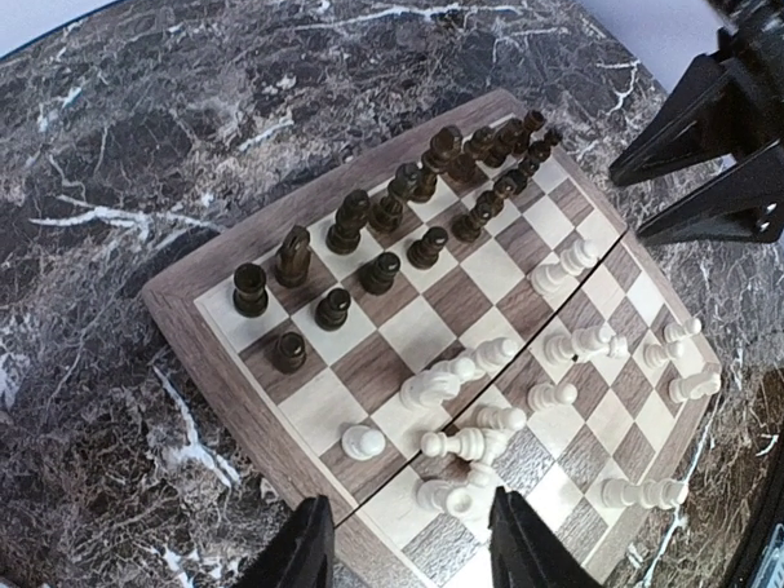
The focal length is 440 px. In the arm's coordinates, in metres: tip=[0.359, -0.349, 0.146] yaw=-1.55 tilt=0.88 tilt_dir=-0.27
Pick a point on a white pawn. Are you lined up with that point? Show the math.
White pawn: pixel (363, 442)
Going straight down, the gripper lands at: (336, 490)
Gap right in the picture: about 0.009 m
Gap up in the picture: about 0.022 m
Picture right, in the arm's axes = (cos(yaw), sin(yaw)) = (cos(-1.55), sin(-1.55)) = (0.021, -1.000)
Picture up, in the arm's axes = (-sin(yaw), cos(yaw)) = (1.000, 0.021)
Move = gap right * picture right + gap up * picture up = 0.009 * (0.021, -1.000) + 0.022 * (1.000, 0.021) = (0.022, -0.009) m
Target = tip + move = (0.359, -0.349) + (0.022, -0.009) = (0.381, -0.358) m
Length of the move = sqrt(0.022^2 + (-0.009)^2) = 0.024 m
Lined up (within 0.02 m)? 0.024 >= 0.02, so no
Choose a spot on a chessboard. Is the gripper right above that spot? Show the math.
Chessboard: pixel (624, 429)
Going straight down, the gripper lands at: (336, 490)
Gap right in the picture: about 0.175 m
Gap up in the picture: about 0.023 m
Picture right, in the arm's axes = (cos(yaw), sin(yaw)) = (cos(-1.55), sin(-1.55)) = (0.021, -1.000)
Picture up, in the arm's axes = (-sin(yaw), cos(yaw)) = (1.000, 0.021)
Move = gap right * picture right + gap up * picture up = 0.175 * (0.021, -1.000) + 0.023 * (1.000, 0.021) = (0.027, -0.175) m
Target = tip + move = (0.359, -0.349) + (0.027, -0.175) = (0.386, -0.524) m
Length of the move = sqrt(0.027^2 + (-0.175)^2) = 0.177 m
Lined up (within 0.02 m)? 0.177 >= 0.02, so no
